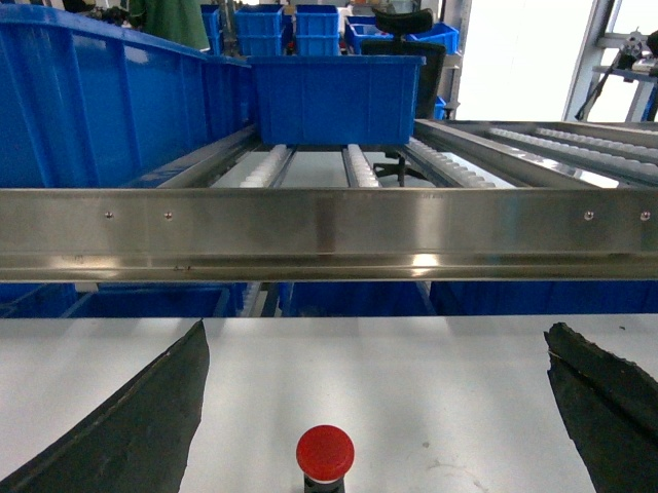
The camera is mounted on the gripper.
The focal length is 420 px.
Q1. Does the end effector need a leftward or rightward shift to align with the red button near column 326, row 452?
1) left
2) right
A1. 1)

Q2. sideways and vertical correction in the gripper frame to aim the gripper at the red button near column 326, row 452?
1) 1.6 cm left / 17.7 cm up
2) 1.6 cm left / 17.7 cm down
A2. 2)

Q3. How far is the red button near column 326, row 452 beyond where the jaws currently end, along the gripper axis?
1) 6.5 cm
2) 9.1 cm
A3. 2)

